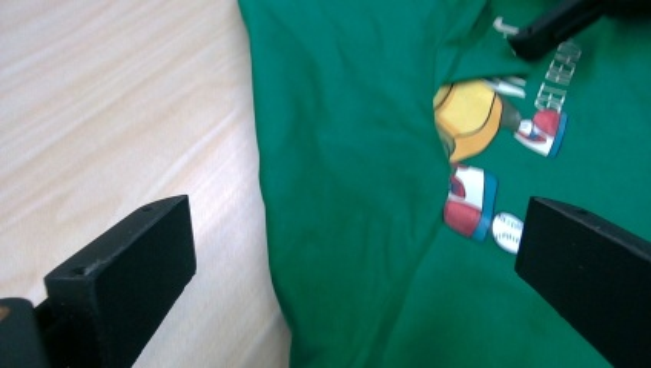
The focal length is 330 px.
between point (628,39) and point (155,166) which is further from camera
point (628,39)
Which is nearer to us in this shot, point (366,284) or point (2,180)?
point (366,284)
What is the distance between the camera and point (461,115)? A rough figure will do.
18 cm
What is the distance between point (366,284) and point (2,180), measured point to point? A rough figure will do.
17 cm
distance from camera to point (433,126)? A rough figure will do.
16 cm
depth of point (449,236)
A rough figure will do.
14 cm
how far apart point (155,166) and point (433,126)
A rough figure will do.
14 cm
